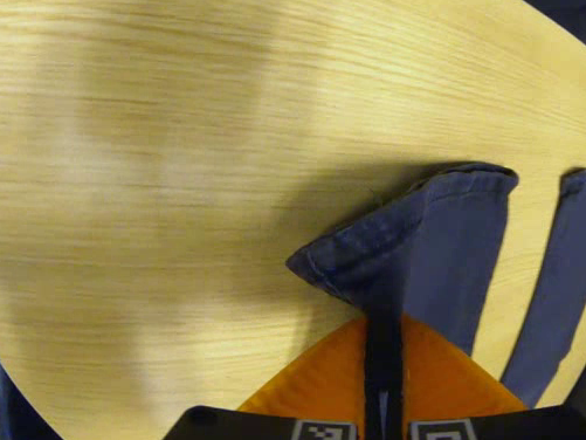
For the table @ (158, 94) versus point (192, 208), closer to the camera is the table @ (158, 94).
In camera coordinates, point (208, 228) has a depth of 6.8 in.
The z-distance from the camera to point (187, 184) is 6.4 in.
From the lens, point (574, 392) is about 24.3 in away.
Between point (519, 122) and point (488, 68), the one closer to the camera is point (488, 68).
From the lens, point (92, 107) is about 5.3 in away.
